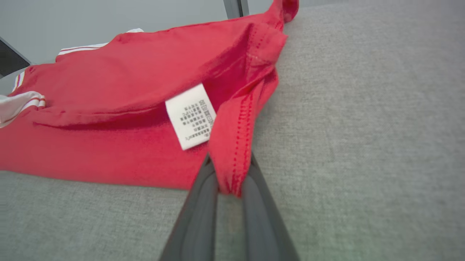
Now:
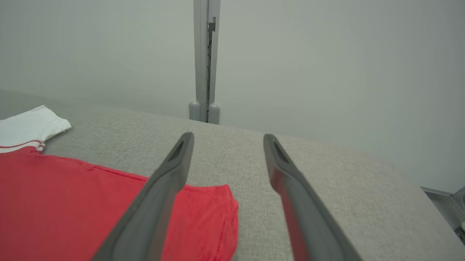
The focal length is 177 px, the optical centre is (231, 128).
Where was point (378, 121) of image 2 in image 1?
out of view
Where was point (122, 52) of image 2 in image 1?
out of view
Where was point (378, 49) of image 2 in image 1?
out of view
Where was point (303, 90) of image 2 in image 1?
out of view
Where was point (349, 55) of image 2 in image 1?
out of view
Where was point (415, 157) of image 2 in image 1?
out of view
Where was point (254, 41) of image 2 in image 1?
out of view
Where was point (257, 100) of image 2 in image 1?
out of view
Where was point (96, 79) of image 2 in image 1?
[121, 31]
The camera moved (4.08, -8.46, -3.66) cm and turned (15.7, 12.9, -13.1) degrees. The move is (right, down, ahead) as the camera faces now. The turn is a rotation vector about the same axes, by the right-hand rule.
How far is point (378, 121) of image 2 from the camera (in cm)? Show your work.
Same point in image 1: out of view, so can't triangulate
Depth: about 53.8 cm
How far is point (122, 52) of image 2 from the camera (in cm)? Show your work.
Same point in image 1: out of view, so can't triangulate
Depth: about 53.8 cm
